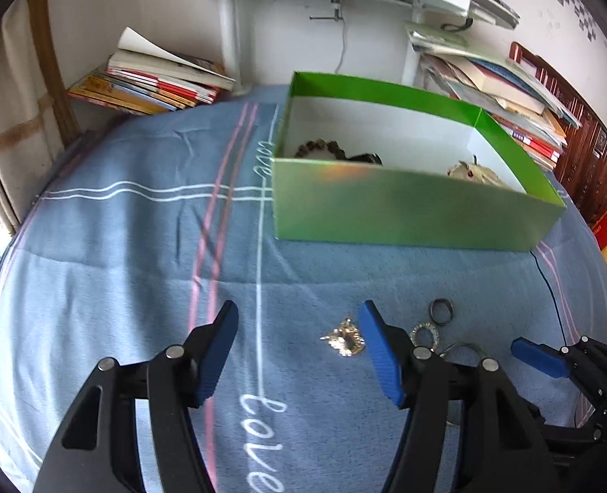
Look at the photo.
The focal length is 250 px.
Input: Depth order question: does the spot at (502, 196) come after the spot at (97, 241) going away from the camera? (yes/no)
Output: No.
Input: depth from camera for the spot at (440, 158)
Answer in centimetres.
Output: 27.3 centimetres.
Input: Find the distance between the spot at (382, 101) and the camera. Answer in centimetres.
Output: 27.0 centimetres.
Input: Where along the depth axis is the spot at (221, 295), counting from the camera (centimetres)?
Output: 16.0 centimetres.
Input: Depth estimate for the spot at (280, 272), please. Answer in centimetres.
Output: 17.4 centimetres.
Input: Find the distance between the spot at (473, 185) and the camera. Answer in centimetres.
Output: 13.0 centimetres.
